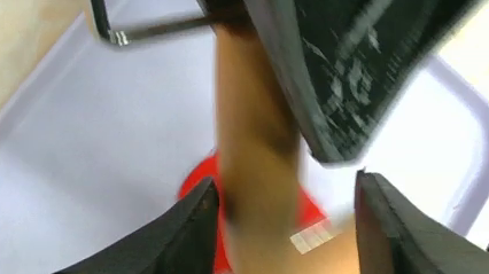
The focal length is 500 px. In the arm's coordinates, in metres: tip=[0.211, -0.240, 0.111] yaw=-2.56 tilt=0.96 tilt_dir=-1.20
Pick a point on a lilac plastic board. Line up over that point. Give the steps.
Lilac plastic board: at (71, 172)
Going straight down, the gripper lands at: (293, 185)
Error right in the image ≈ -0.074 m
Error up in the image ≈ 0.001 m
Image right, in the arm's axes = (cos(yaw), sin(yaw)) = (cos(-2.56), sin(-2.56)) = (-0.836, -0.549)
Image up, in the arm's axes = (-sin(yaw), cos(yaw)) = (0.549, -0.836)
Move = error right × image right + error up × image up = -0.074 × (-0.836, -0.549) + 0.001 × (0.549, -0.836) = (0.062, 0.040) m
Target = tip + move = (0.211, -0.240) + (0.062, 0.040) = (0.273, -0.200) m
Length of the move = √(0.062² + 0.040²) = 0.074 m
Already lined up (within 0.02 m)? 0.074 ≥ 0.02, so no
